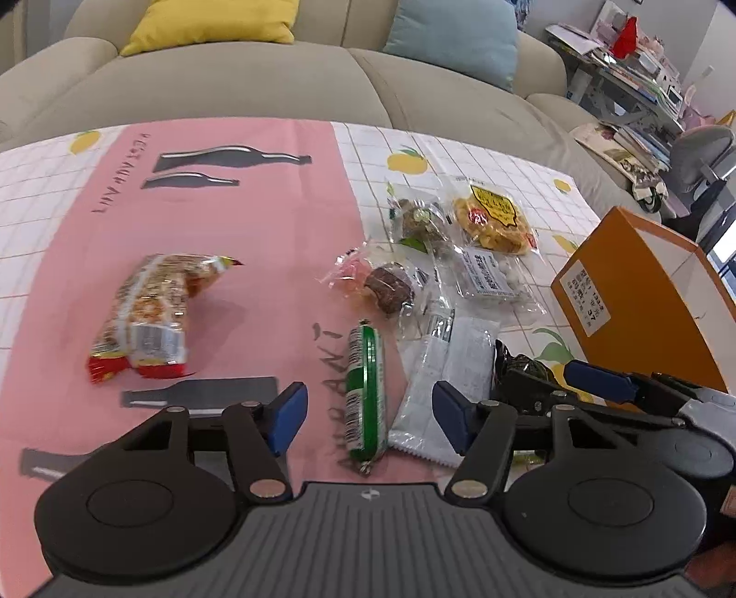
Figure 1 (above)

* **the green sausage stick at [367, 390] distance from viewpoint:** 18.5 centimetres
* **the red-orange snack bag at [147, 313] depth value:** 15.2 centimetres
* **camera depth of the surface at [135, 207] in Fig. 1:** 25.1 centimetres
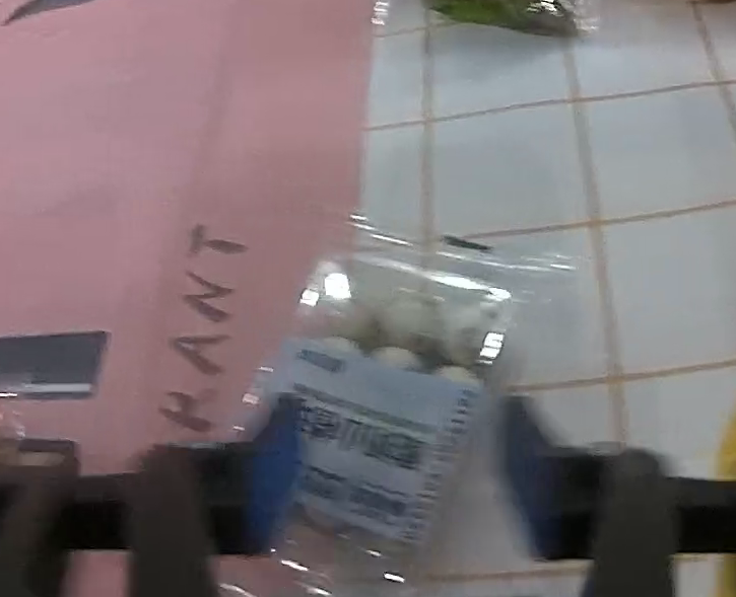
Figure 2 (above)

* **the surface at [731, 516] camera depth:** 8.0 centimetres
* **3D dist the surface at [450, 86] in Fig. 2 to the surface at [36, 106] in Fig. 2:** 19.4 centimetres
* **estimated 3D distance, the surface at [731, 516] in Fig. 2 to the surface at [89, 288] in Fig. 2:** 22.4 centimetres
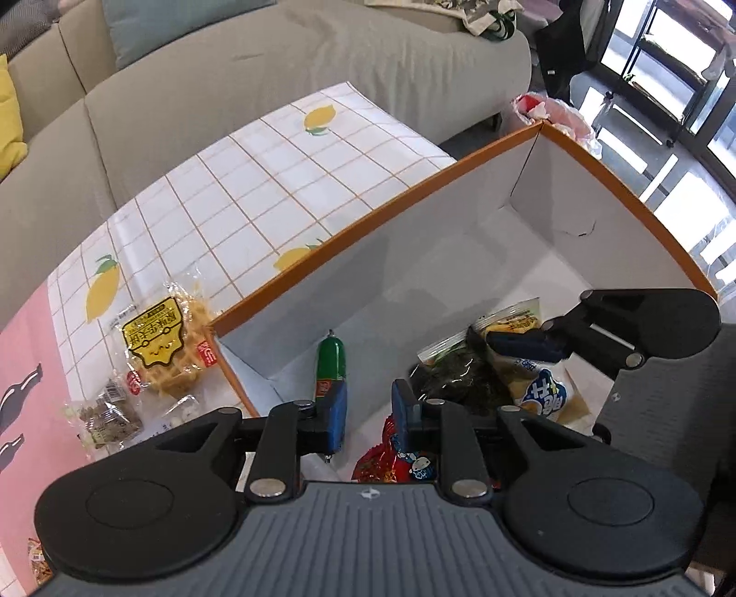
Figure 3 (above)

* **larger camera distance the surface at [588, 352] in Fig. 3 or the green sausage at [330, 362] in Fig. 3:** the green sausage at [330, 362] in Fig. 3
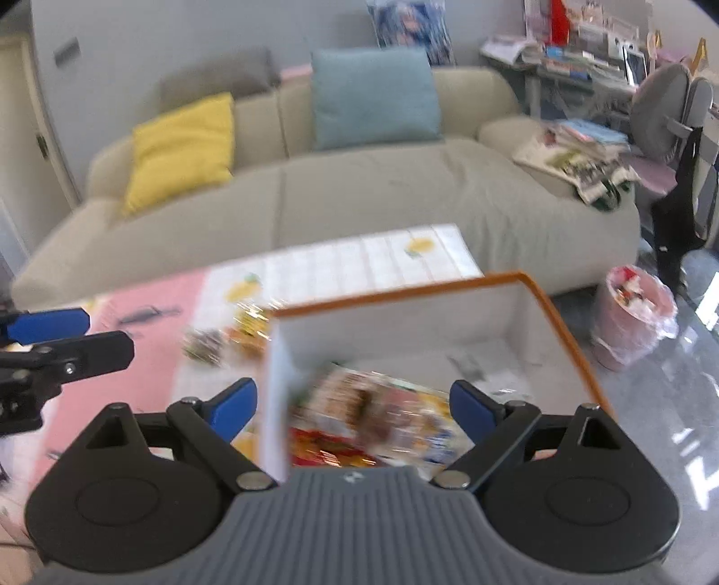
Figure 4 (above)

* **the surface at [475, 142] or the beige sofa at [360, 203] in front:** the beige sofa at [360, 203]
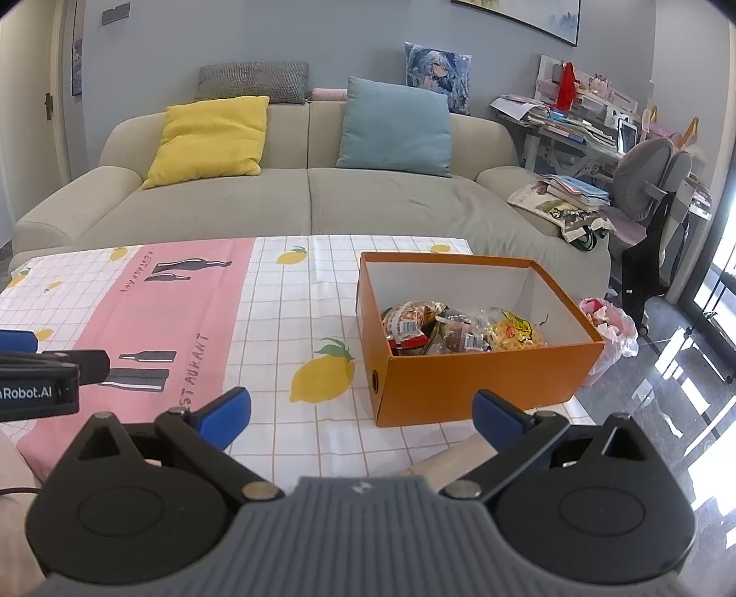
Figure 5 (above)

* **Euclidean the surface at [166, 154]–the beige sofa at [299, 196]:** 58.8 centimetres
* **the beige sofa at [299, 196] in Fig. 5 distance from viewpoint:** 99.5 centimetres
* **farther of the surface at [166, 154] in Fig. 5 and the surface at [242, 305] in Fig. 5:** the surface at [166, 154] in Fig. 5
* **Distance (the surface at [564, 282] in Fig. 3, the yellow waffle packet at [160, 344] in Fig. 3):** 36.2 centimetres
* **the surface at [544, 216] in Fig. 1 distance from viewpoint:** 42.7 centimetres
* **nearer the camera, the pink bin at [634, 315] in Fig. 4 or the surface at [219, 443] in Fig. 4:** the surface at [219, 443] in Fig. 4
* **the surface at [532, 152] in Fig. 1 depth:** 60.3 centimetres
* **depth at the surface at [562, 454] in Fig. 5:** 7.5 centimetres
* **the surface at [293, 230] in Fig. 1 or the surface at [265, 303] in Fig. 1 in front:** the surface at [265, 303] in Fig. 1
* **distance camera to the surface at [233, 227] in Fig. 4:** 78.3 centimetres
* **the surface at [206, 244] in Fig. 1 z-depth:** 24.7 centimetres
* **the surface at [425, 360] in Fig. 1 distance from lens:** 22.5 centimetres
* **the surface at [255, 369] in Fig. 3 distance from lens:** 22.8 centimetres
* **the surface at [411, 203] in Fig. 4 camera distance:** 73.6 centimetres
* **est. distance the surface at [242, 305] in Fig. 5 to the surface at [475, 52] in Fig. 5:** 165.6 centimetres
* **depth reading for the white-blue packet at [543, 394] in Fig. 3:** 19.9 centimetres
